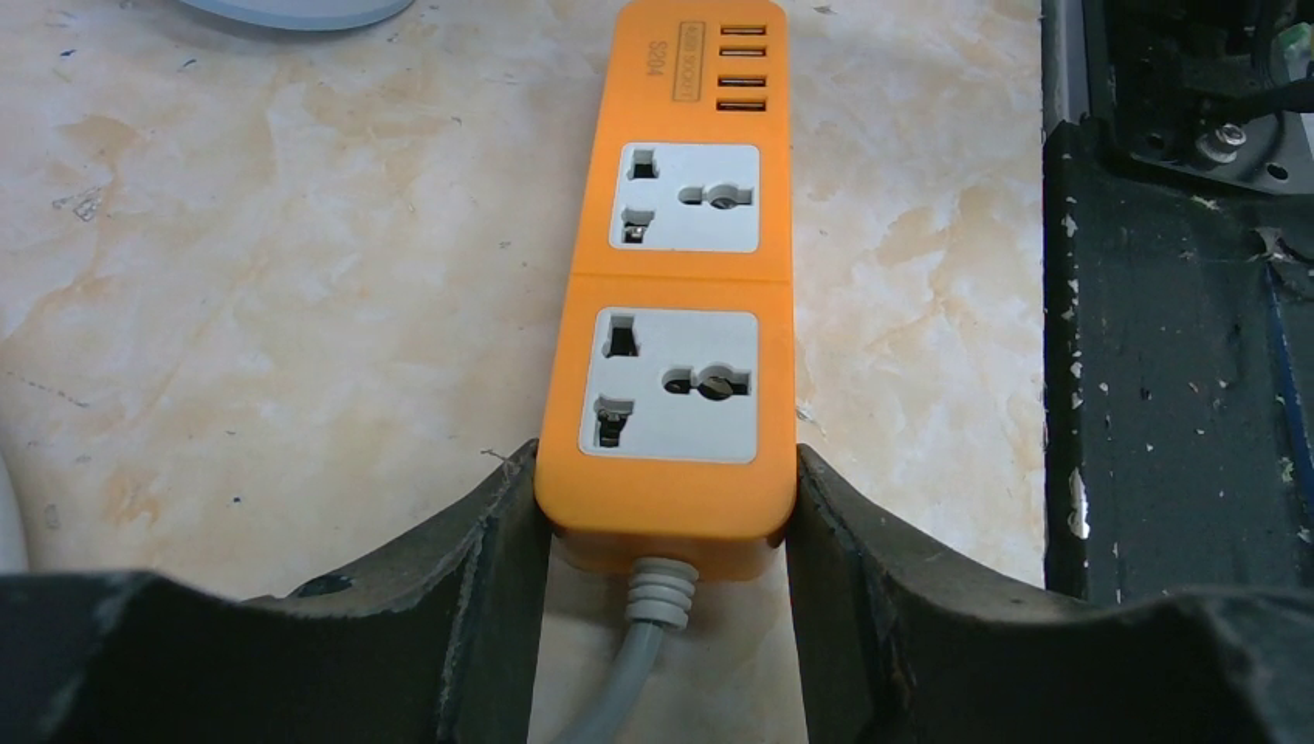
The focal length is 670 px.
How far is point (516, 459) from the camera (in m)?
0.128
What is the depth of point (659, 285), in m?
0.143
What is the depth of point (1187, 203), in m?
0.222
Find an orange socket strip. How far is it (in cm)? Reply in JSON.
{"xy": [640, 496], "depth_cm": 12.1}
